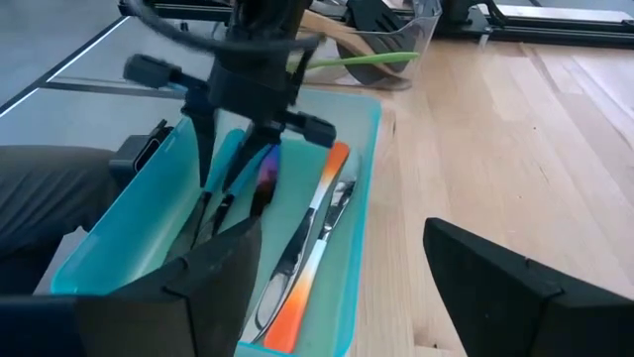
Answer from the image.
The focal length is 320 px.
The camera sees point (623, 204) at a depth of 32.7 cm.
In the comparison between point (283, 99) and point (290, 197), the closer to the camera is point (283, 99).
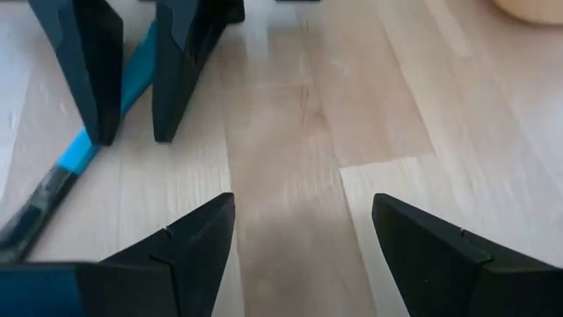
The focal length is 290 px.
The camera sees point (376, 63) at a depth of 15.2 cm.
In the comparison between point (526, 56) and point (238, 215), the closer to the camera is point (238, 215).
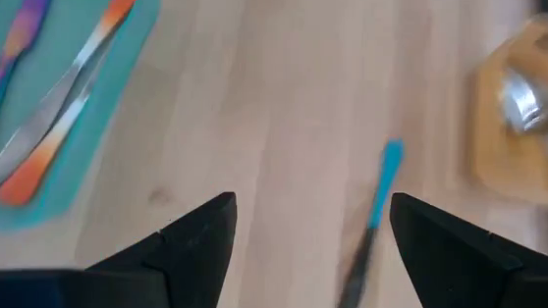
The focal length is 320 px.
The camera sees point (58, 104) at a depth of 28.9 cm.
In the comparison between point (204, 14) and point (73, 253), the closer to the camera is point (73, 253).
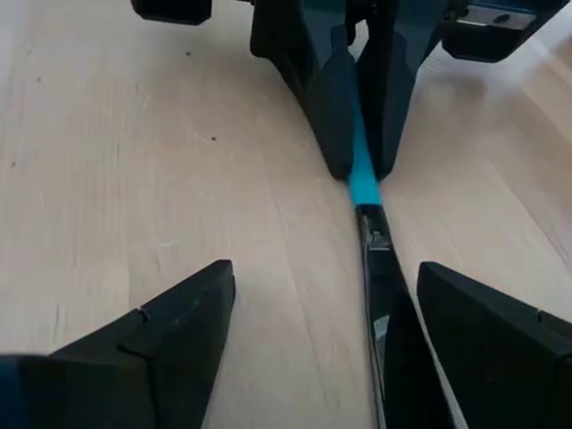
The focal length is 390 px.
The camera sees point (379, 45) at a depth of 14.0 cm.
